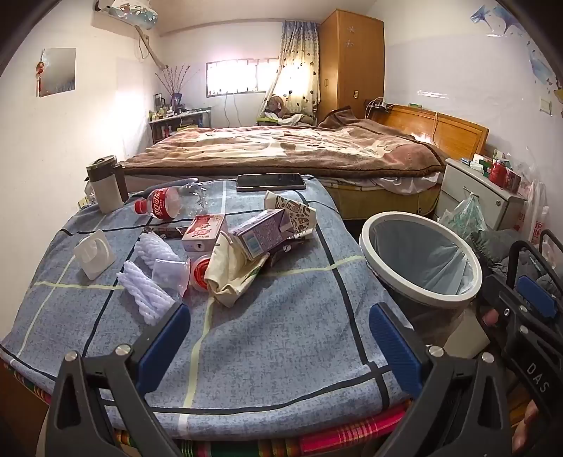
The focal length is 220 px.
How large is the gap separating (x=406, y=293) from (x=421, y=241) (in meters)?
0.221

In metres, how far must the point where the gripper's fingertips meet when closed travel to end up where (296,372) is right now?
0.087

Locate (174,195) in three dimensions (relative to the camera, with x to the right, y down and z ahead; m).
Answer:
(-0.192, -0.087, 0.361)

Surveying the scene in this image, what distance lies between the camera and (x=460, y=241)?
1.042 feet

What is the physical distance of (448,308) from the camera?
214 millimetres

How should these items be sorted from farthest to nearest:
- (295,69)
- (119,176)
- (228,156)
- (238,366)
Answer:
1. (295,69)
2. (228,156)
3. (119,176)
4. (238,366)

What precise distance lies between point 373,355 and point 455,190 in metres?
0.970

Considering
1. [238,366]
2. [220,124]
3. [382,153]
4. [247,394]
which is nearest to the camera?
[247,394]

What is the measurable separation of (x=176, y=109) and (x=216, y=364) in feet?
9.591

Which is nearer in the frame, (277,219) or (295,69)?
(277,219)

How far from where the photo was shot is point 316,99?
234.5 cm

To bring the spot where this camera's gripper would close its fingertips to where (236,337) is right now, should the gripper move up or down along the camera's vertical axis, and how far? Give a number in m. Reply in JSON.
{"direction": "down", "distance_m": 0.056}

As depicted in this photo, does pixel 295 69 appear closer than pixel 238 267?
No

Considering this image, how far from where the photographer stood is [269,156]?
96.1 cm

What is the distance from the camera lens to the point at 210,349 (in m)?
0.178

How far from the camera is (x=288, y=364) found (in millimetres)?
171

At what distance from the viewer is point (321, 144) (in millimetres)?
1256

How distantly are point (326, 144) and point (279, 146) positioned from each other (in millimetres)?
364

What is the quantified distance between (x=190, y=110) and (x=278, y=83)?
3.878ft

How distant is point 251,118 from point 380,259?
112.18 inches

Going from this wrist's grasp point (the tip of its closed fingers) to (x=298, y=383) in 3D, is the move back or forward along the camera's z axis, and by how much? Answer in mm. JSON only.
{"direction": "forward", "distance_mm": 25}

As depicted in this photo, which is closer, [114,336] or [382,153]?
[114,336]

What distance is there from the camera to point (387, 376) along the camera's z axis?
0.451ft

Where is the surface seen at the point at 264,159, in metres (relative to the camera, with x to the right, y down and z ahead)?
(-0.058, -0.339, 0.843)

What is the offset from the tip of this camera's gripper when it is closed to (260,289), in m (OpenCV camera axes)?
(-0.021, 0.020, 0.117)

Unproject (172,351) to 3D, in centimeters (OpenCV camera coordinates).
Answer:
(-4.8, 4.9, 8.1)

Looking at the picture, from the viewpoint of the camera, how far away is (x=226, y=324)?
204mm
